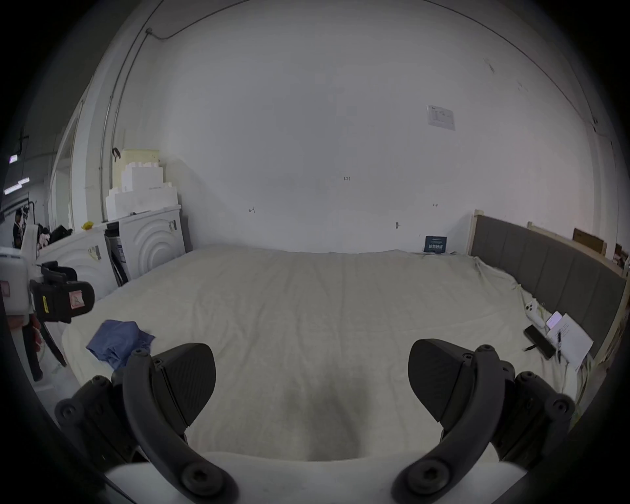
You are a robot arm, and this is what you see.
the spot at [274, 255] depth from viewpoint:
1.089 metres
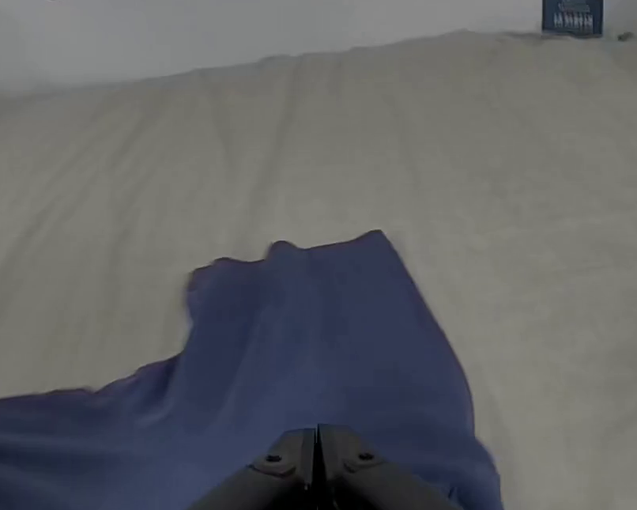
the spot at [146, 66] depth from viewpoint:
1.010 metres
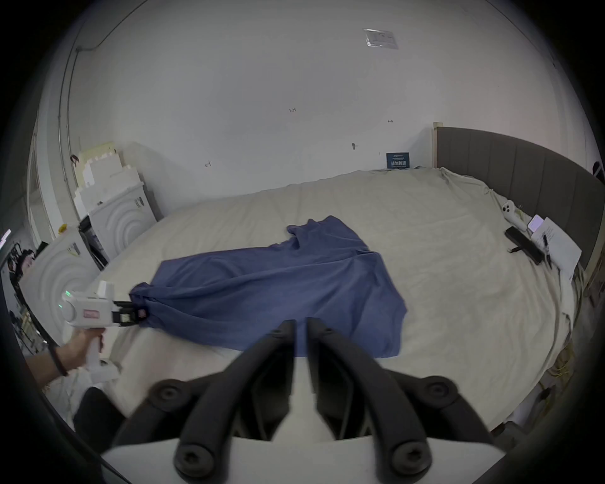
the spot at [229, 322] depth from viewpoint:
0.281 metres
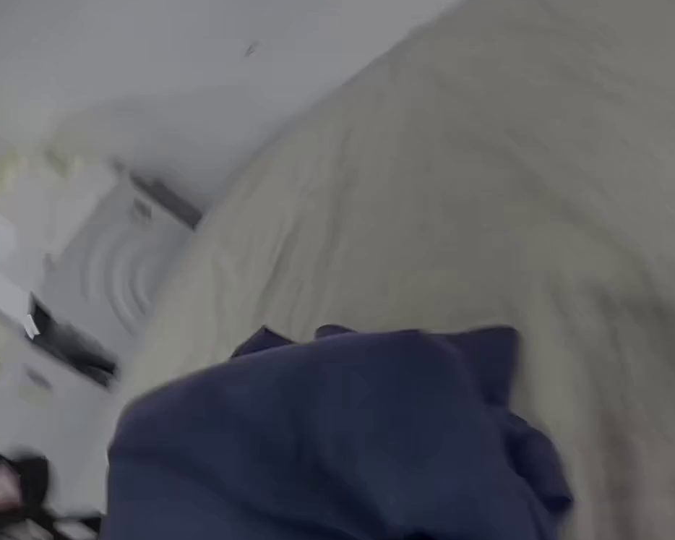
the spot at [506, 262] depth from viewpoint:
0.146 metres
